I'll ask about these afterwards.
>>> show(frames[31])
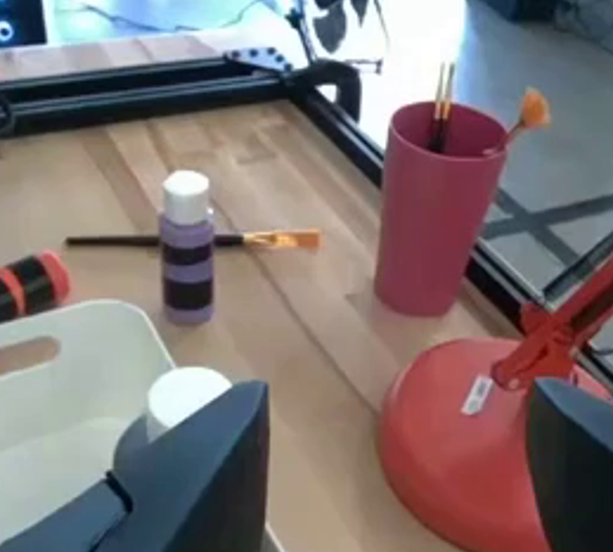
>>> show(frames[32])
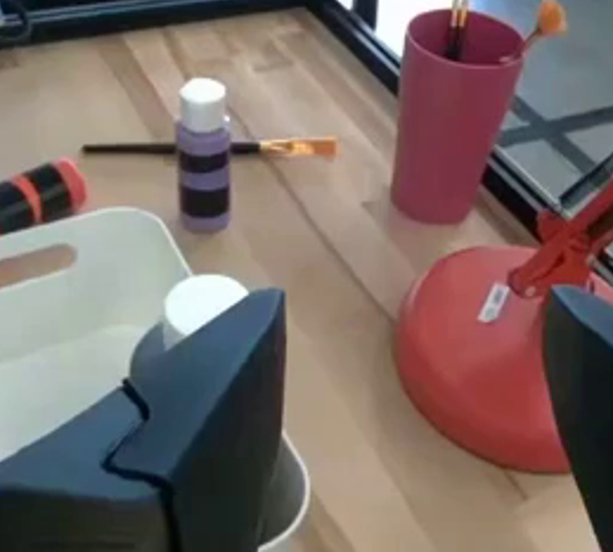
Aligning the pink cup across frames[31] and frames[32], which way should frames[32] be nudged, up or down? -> down
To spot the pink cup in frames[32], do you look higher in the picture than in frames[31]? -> yes
